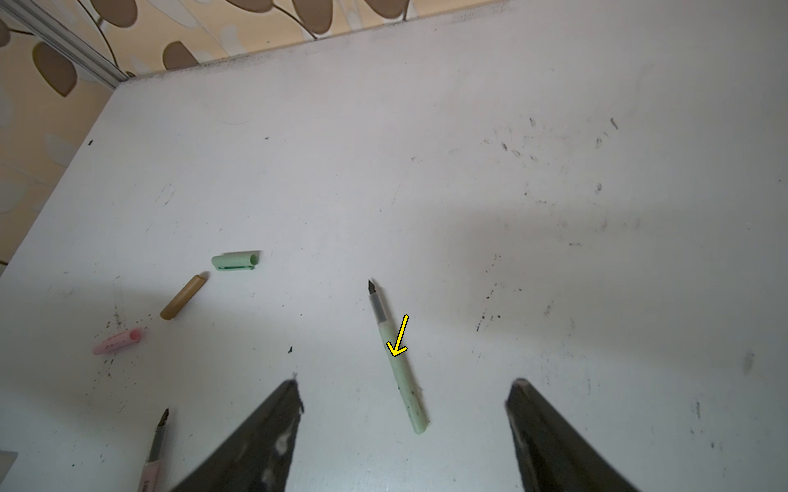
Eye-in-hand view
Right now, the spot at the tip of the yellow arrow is 0.143 meters from the gripper tips.
